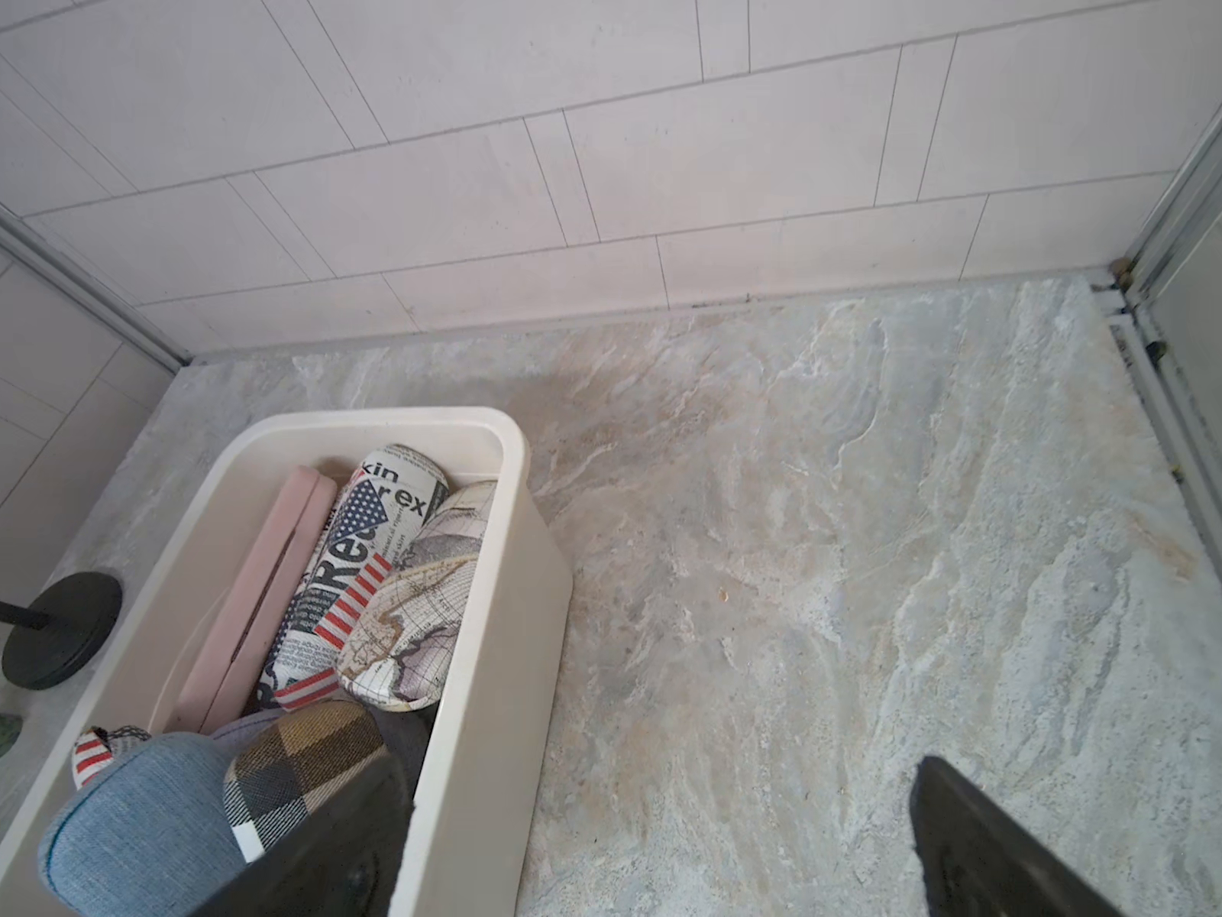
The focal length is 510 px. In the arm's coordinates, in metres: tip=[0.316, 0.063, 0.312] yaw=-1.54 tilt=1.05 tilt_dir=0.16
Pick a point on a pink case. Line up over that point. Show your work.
Pink case: at (242, 632)
Spot straight below the gripper: (744, 824)
Error right in the image ≈ -0.296 m
Error up in the image ≈ 0.091 m
Image right, in the arm's axes = (cos(yaw), sin(yaw)) = (cos(-1.54), sin(-1.54)) = (0.031, -1.000)
Image up, in the arm's axes = (-sin(yaw), cos(yaw)) = (1.000, 0.031)
Move = error right × image right + error up × image up = -0.296 × (0.031, -1.000) + 0.091 × (1.000, 0.031) = (0.082, 0.299) m
Goal = tip + move = (0.316, 0.063) + (0.082, 0.299) = (0.398, 0.362) m
Length of the move = √(0.082² + 0.299²) = 0.310 m
Lined up before the move (within 0.02 m)? 0.310 ≥ 0.02, so no
